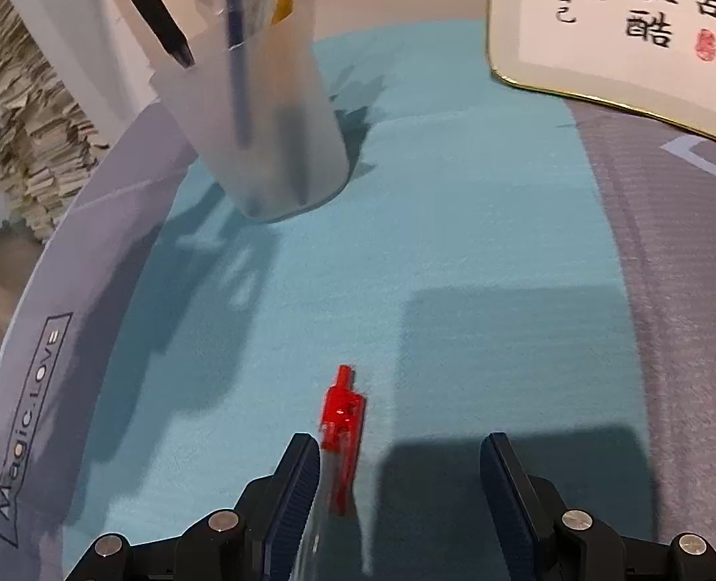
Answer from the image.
I want to know how far the spot at pixel [501, 174] is from the camera. No need to be exact.
=> Roughly 18 centimetres.
If you measured from the camera, would the spot at pixel [296, 443] or the spot at pixel [439, 143] be closer?
=> The spot at pixel [296, 443].
From the viewpoint of this shot, is the spot at pixel [86, 455] under 30 centimetres away?
=> Yep.
